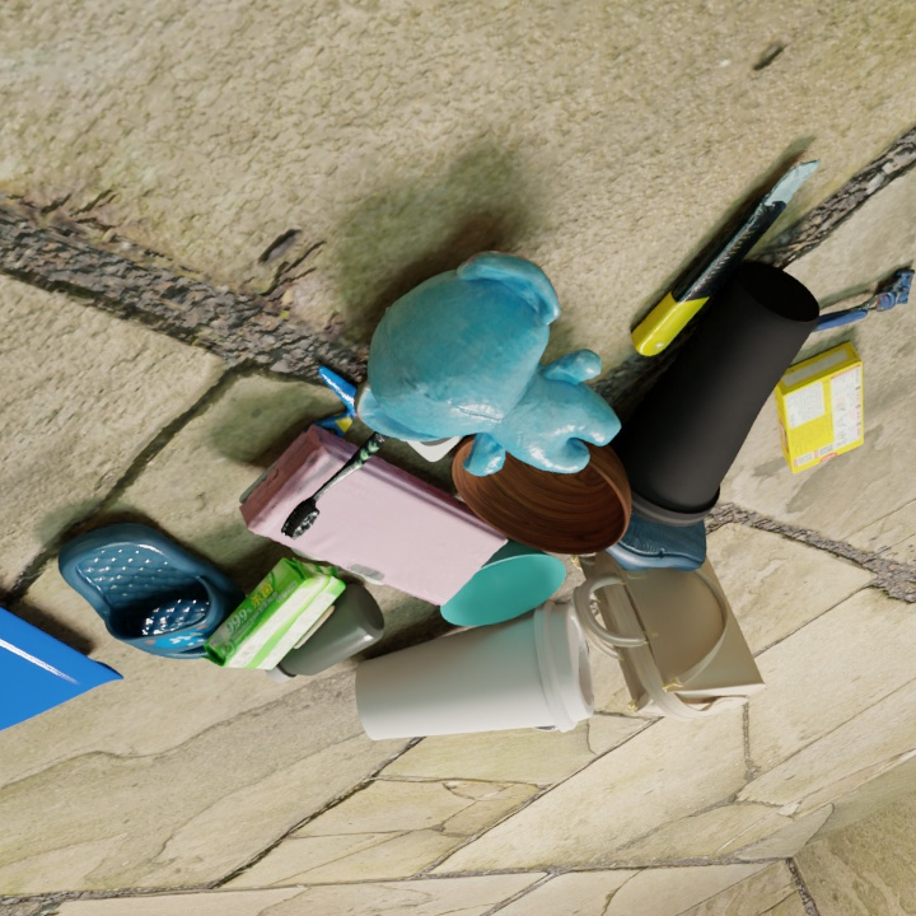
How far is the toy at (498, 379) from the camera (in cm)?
79.5
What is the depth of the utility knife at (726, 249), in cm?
84.9
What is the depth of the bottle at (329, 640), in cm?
106.2
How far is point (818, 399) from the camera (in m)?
1.065
